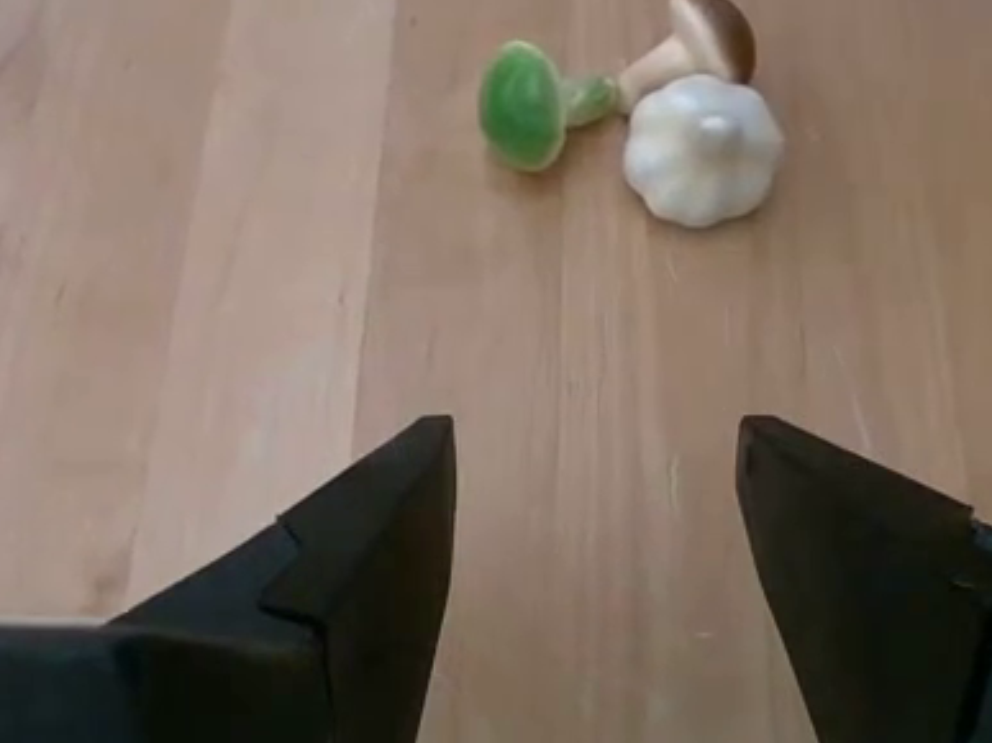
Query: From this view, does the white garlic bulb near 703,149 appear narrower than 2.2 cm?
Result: Nope
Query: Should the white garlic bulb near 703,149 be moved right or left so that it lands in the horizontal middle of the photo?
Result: left
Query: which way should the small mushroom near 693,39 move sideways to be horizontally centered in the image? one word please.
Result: left
